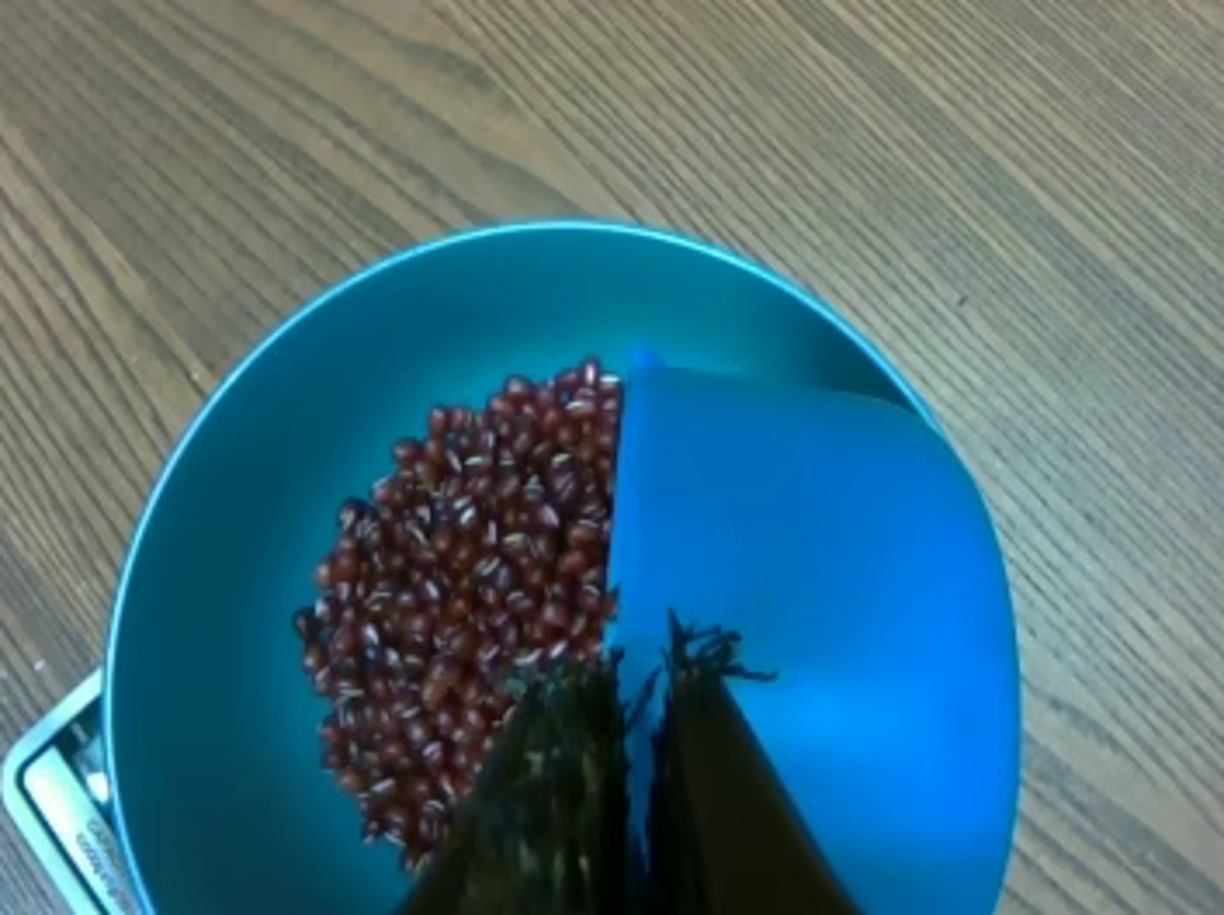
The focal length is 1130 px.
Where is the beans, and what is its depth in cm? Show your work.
Location: (466, 597)
Endpoints: (354, 500), (551, 653)
Size in pixels = √((551 - 354)² + (653 - 500)²) = 249 px
Real size ≈ 5.8 cm
Distance from the camera = focal length · real size / size in pixels = 1130 · 5.8 / 249 = 26.3 cm
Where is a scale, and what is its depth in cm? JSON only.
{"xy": [60, 781], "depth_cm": 28.3}
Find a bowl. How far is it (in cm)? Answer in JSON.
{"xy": [216, 594], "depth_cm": 23.3}
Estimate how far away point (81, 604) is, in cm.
30.9
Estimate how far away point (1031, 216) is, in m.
0.33
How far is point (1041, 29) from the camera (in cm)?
34.3
